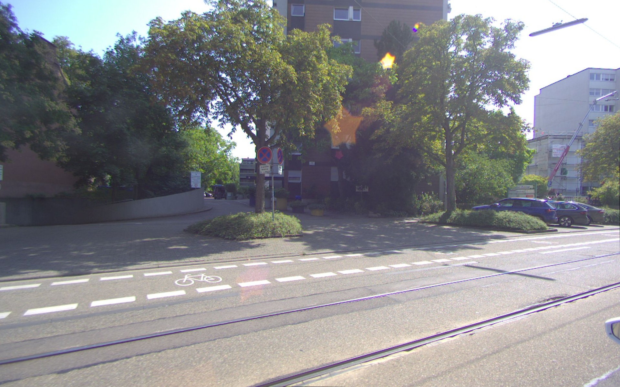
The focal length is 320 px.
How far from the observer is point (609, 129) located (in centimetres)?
2995

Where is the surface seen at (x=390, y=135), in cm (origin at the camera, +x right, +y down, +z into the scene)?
(433, -324, 1766)

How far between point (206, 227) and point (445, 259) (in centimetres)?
803

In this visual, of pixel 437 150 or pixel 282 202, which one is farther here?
pixel 282 202

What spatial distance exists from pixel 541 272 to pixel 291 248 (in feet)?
19.1

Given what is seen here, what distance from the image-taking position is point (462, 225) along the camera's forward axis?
16248mm

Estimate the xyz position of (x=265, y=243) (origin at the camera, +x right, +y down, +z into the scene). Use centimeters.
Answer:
(-141, 137, 954)

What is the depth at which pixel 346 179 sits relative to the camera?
75.3 feet

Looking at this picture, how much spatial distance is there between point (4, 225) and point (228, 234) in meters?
8.85

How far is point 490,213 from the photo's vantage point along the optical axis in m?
16.1

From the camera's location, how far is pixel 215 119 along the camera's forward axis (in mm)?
13669

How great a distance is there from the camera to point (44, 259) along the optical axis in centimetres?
702

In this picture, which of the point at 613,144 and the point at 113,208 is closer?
the point at 113,208

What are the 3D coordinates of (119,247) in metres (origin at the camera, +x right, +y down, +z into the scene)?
(-5.11, 1.31, 8.44)

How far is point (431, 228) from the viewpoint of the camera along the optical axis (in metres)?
14.8

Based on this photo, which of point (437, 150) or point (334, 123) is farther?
point (437, 150)

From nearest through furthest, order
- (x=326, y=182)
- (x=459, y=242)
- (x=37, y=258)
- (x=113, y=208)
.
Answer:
(x=37, y=258) < (x=459, y=242) < (x=113, y=208) < (x=326, y=182)

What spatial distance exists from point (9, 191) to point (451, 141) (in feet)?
110

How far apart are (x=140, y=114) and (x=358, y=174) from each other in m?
15.1

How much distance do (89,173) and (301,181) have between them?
1534cm

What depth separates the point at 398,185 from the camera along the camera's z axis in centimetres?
2225

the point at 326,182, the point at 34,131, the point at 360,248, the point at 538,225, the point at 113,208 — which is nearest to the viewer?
the point at 360,248

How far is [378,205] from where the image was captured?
2165cm
